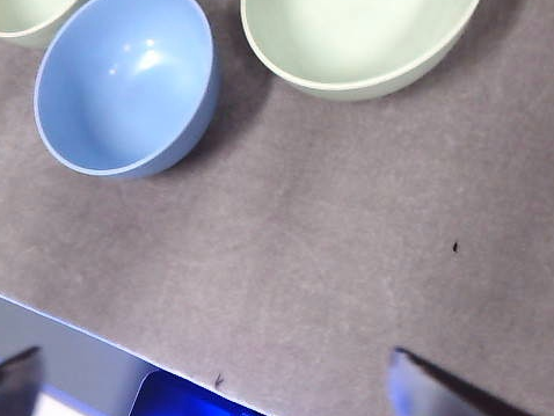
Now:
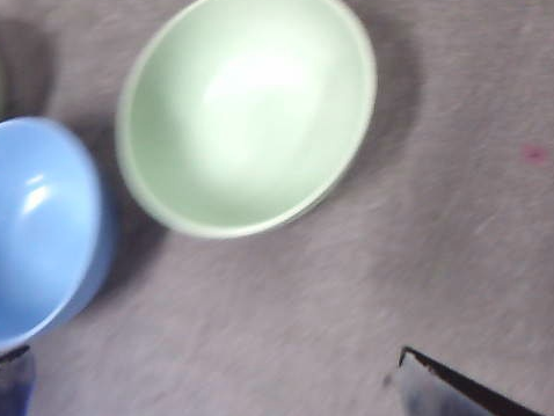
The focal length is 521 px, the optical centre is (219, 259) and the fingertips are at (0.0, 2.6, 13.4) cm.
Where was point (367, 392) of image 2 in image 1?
[435, 254]
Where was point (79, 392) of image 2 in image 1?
[161, 238]
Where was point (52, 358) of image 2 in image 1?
[137, 210]
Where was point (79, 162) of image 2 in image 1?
[196, 23]
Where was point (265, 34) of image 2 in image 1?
out of view
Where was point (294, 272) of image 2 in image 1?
[380, 149]
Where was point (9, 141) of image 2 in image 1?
[132, 1]
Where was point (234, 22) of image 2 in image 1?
out of view
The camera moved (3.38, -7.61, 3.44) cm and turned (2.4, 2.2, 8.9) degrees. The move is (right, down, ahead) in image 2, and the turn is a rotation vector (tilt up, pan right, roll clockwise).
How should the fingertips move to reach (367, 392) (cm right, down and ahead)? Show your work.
Same point in image 1: (435, 254)
Lens distortion: small
Without the rotation = (435, 254) rotated by (-2.4, -2.2, -8.9) degrees = (410, 244)
Shift in y = 244 - 392 = -148 px
Pixels from centre = 244 - 259 = -15 px
Depth = (focal length × move down - pixels from centre × move ahead) / shift = (521 × (-7.61) - (-15) × 3.44) / (-148) = (-3964.81 - (-51.6)) / (-148) = -3913.21 / (-148) = 26.4 cm
Right of the camera = (x - centre x) × depth / focal length = (367 - 219) × 26.4 / 521 = 7.5 cm
Down from the camera = (y - centre y) × depth / focal length = (392 - 259) × 26.4 / 521 = 6.7 cm
From the fingertips = (right, down, depth) - fingertips = (7.5, 6.7, 26.4) - (0.0, 2.6, 13.4) = (7.5, 4.1, 13.0) cm
Between the fingers? no
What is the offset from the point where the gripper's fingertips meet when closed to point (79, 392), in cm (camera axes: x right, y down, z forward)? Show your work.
Same point in image 1: (161, 238)
Lens distortion: small
Without the rotation = (161, 238) rotated by (-2.4, -2.2, -8.9) degrees = (140, 271)
Shift in y = 271 - 392 = -121 px
Pixels from centre = 271 - 259 = 12 px
Depth = (focal length × move down - pixels from centre × move ahead) / shift = (521 × (-7.61) - 12 × 3.44) / (-121) = (-3964.81 - 41.28) / (-121) = -4006.09 / (-121) = 33.1 cm
Right of the camera = (x - centre x) × depth / focal length = (79 - 219) × 33.1 / 521 = -8.9 cm
Down from the camera = (y - centre y) × depth / focal length = (392 - 259) × 33.1 / 521 = 8.4 cm
From the fingertips = (right, down, depth) - fingertips = (-8.9, 8.4, 33.1) - (0.0, 2.6, 13.4) = (-8.9, 5.8, 19.7) cm
Between the fingers? no
